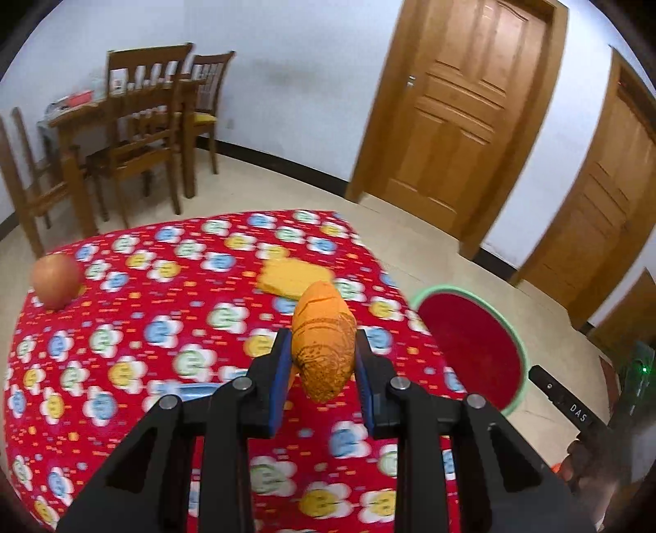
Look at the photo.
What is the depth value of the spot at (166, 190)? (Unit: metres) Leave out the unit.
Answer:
1.38
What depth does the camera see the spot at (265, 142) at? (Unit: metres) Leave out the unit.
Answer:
1.71
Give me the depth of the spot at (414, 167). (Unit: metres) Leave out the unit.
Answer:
1.57
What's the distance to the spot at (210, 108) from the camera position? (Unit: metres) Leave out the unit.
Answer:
1.30
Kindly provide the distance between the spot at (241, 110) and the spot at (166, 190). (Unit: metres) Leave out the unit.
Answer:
0.85
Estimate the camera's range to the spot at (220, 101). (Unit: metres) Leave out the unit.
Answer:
1.61
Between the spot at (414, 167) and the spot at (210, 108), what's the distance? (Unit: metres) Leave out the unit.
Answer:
1.46
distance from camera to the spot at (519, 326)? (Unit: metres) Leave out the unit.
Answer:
1.15
